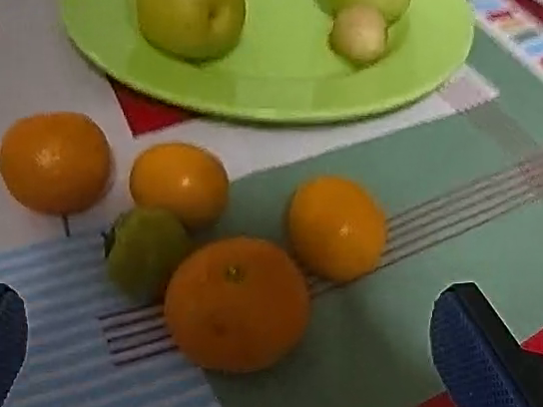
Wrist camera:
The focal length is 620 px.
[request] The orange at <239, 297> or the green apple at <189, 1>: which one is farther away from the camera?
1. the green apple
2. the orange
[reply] 1.
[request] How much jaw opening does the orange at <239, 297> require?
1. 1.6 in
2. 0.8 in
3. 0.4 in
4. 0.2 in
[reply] 1.
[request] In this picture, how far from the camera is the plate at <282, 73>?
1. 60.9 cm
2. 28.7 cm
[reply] 2.
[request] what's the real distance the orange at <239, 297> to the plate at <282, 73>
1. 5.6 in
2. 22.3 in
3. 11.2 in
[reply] 1.
